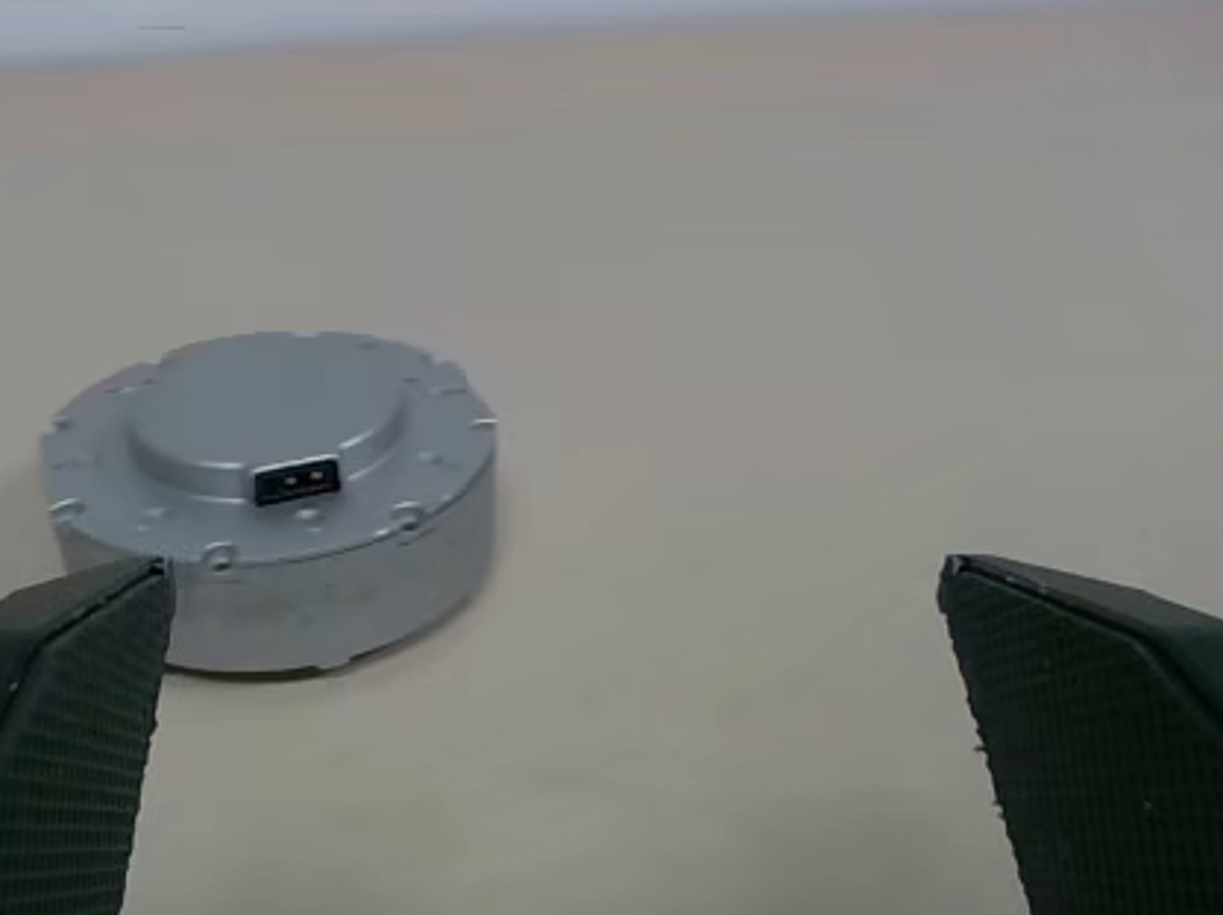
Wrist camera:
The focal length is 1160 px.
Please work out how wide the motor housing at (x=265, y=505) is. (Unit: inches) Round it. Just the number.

3

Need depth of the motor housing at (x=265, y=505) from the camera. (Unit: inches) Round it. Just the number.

8

